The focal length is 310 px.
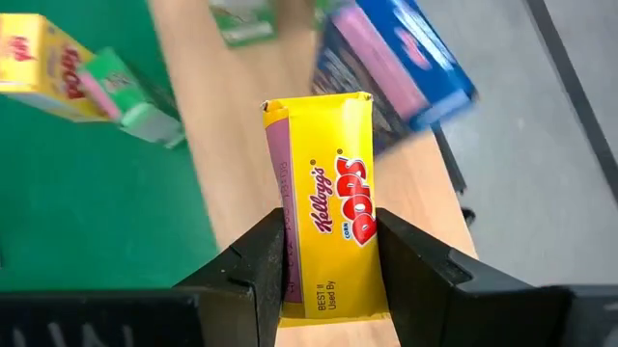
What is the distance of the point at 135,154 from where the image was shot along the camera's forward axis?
0.399m

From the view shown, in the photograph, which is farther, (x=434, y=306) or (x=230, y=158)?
(x=230, y=158)

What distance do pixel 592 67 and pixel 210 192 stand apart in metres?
1.733

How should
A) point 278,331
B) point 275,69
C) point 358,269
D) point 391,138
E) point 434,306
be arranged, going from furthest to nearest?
1. point 275,69
2. point 278,331
3. point 391,138
4. point 358,269
5. point 434,306

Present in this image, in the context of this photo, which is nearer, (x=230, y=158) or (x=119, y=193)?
(x=230, y=158)

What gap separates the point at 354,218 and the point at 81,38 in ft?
1.596

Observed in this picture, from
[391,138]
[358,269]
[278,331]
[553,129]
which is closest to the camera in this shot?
[358,269]

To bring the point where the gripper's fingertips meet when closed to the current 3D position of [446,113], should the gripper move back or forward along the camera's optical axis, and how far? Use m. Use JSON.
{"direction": "forward", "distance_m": 0.026}

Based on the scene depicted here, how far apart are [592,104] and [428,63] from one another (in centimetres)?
165.0

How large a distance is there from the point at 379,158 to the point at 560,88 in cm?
149.1

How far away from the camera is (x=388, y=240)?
3.47 inches

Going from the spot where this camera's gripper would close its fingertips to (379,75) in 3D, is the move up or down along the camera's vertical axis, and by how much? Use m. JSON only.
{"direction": "up", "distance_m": 0.061}

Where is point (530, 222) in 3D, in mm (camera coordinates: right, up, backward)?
(895, -204, -1242)

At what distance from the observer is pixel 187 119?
258mm

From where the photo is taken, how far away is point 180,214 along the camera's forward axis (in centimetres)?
39.3

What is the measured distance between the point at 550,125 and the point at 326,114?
1.567 m

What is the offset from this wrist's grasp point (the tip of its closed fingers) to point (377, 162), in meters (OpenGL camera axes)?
(0.047, 0.026, -0.149)

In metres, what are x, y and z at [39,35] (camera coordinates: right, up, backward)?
(-0.247, 0.126, -0.287)

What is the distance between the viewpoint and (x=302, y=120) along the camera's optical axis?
9.5 cm

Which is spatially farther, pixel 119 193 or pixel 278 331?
pixel 119 193

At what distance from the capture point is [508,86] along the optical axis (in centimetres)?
129.9

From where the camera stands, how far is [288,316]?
9.1 cm

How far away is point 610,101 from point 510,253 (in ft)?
2.558

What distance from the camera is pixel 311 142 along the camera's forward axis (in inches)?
3.72

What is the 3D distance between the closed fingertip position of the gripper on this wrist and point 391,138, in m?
0.071

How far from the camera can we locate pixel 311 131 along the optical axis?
3.73 inches

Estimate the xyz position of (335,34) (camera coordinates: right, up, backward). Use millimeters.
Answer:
(13, 65, -147)
